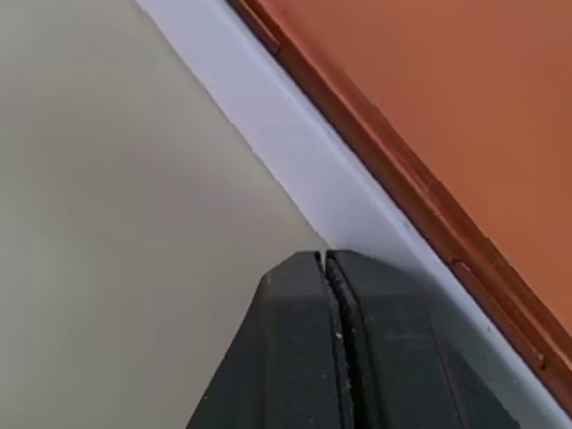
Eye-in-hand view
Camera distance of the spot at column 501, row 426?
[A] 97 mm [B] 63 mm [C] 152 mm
[B] 63 mm
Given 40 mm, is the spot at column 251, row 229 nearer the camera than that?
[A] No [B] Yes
[A] No
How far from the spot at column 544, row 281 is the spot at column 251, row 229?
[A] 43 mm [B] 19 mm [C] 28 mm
[A] 43 mm
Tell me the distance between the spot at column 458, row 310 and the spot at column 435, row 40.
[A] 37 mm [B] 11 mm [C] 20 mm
[A] 37 mm
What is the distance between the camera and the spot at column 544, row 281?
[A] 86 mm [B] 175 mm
[A] 86 mm
